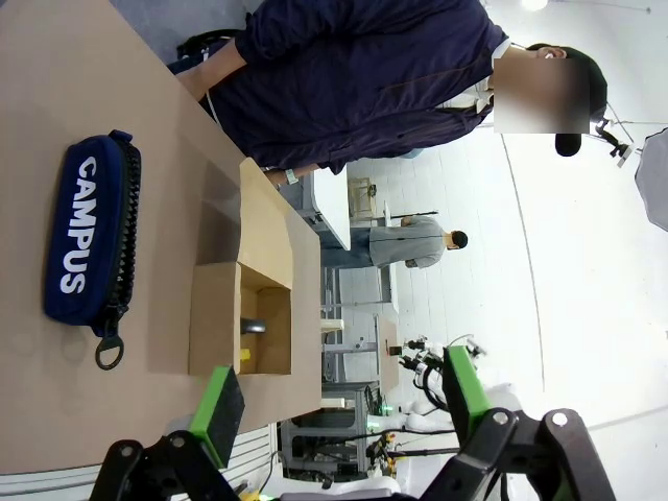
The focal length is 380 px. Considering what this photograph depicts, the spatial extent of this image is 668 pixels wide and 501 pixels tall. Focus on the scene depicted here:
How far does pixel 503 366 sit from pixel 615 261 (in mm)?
1801

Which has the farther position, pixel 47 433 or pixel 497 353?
pixel 497 353

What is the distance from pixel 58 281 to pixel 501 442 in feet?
1.298

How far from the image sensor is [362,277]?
4.367 metres

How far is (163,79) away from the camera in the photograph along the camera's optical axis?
0.535 m

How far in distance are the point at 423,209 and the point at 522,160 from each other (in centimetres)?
142.6

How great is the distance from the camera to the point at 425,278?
4237 millimetres

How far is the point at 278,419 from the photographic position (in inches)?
33.77

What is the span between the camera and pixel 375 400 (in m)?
2.891

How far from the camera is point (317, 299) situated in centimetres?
125.4

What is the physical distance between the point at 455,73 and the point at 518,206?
392.4 centimetres

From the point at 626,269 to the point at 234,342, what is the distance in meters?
4.506

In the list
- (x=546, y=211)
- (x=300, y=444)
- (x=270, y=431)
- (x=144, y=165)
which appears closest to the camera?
(x=144, y=165)

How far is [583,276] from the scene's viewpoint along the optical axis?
3.615m

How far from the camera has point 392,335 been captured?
9.363 ft

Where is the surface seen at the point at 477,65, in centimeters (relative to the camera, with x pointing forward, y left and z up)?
(66.7, -29.2, 39.1)

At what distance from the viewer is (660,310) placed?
3.111 m

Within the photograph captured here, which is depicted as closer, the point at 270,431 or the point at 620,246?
the point at 270,431

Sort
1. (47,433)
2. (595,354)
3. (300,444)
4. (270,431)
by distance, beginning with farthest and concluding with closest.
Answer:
(595,354)
(300,444)
(270,431)
(47,433)

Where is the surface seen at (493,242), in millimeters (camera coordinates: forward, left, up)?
(4097, -1822, 161)

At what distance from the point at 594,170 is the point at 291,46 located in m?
4.601

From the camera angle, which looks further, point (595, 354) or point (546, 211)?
point (546, 211)

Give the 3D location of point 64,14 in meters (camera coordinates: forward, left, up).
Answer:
(0.311, 0.340, 0.304)
